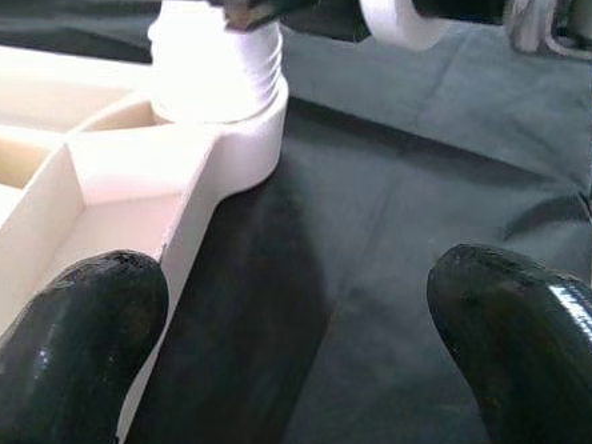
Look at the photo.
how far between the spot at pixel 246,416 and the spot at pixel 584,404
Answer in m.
0.132 m.
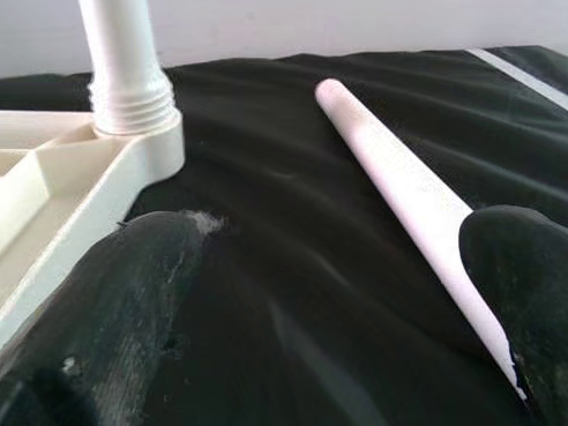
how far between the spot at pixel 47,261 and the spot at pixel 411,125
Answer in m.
0.310 m.
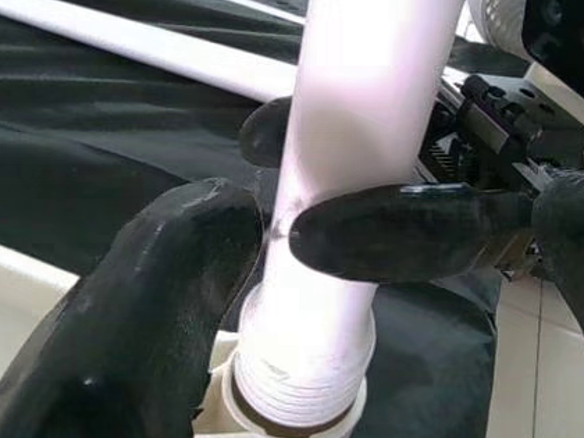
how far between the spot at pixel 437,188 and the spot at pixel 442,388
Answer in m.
0.223 m.
